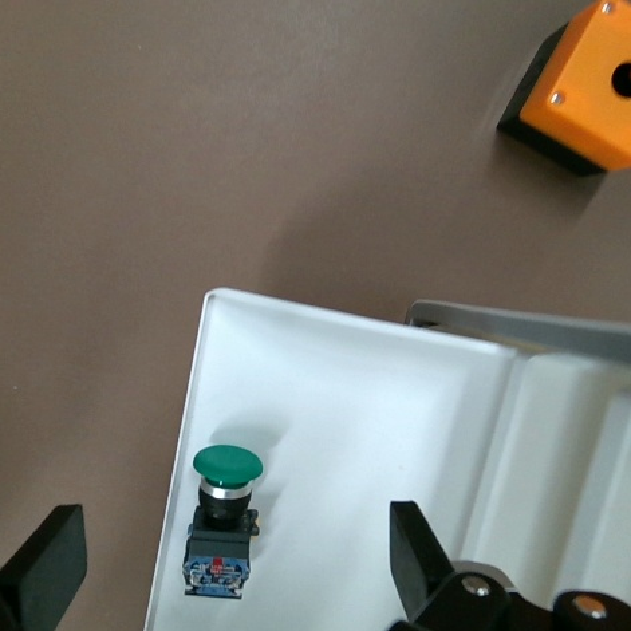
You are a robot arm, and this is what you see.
The green button at pixel (228, 465) has a depth from the camera of 0.278 meters.
In reality, the green button at pixel (228, 465) is 0.036 meters wide.
